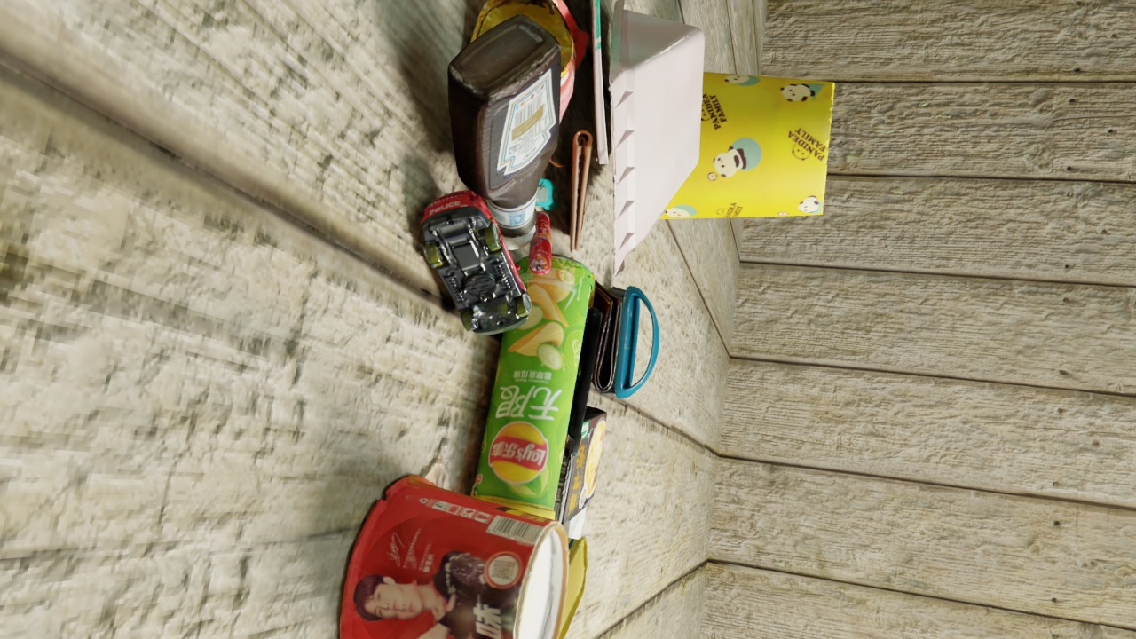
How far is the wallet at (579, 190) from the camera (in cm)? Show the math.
Opposite edges: (583, 129), (577, 249)
True span across the line of sight ≈ 11.9 cm
Span in the image = sqrt((583 - 577)^2 + (249 - 129)^2) = 120 px
Focal length ≈ 810 px
Distance = focal length * true span / span in the image = 810 * 11.9 / 120 = 80.3 cm
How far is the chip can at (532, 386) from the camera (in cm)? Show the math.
Opposite edges: (555, 255), (512, 507)
True span across the line of sight ≈ 21.2 cm
Span in the image = sqrt((555 - 512)^2 + (507 - 255)^2) = 256 px
Distance = focal length * true span / span in the image = 810 * 21.2 / 256 = 67.1 cm
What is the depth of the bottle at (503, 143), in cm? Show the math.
Opposite edges: (522, 16), (516, 243)
True span across the line of sight ≈ 15.8 cm
Span in the image = sqrt((522 - 516)^2 + (243 - 16)^2) = 227 px
Distance = focal length * true span / span in the image = 810 * 15.8 / 227 = 56.4 cm
